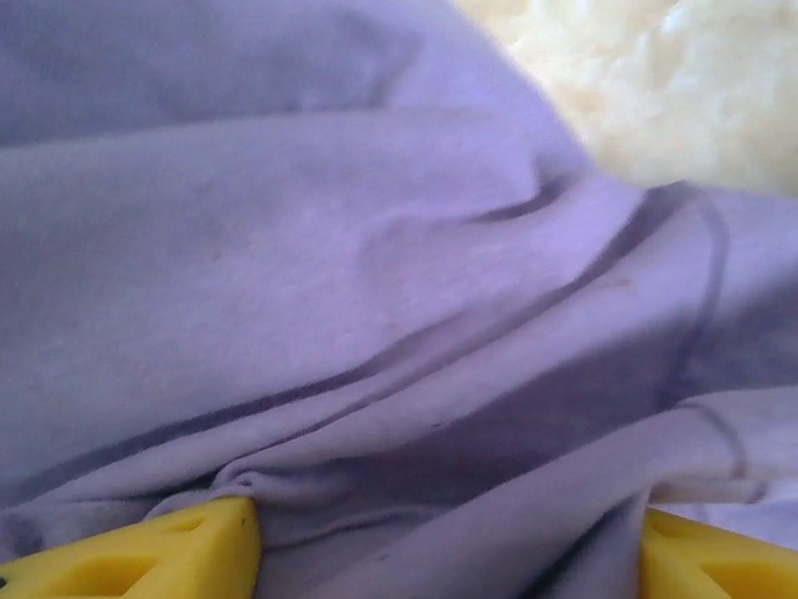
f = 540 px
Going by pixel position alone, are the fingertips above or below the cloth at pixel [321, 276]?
below
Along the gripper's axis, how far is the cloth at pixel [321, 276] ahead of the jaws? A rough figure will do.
1 in
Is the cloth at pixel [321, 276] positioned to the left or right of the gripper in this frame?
left
